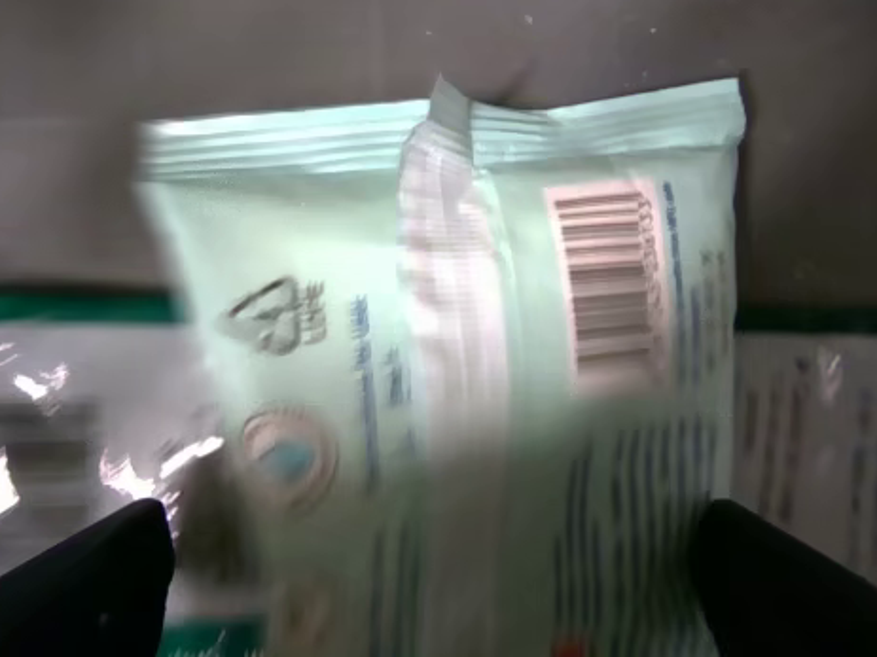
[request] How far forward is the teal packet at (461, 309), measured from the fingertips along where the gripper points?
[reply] about 11 mm
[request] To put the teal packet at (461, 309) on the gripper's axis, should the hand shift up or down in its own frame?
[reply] up
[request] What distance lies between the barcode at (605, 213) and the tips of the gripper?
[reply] about 56 mm
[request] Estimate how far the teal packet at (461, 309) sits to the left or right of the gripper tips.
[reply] right: 5 mm
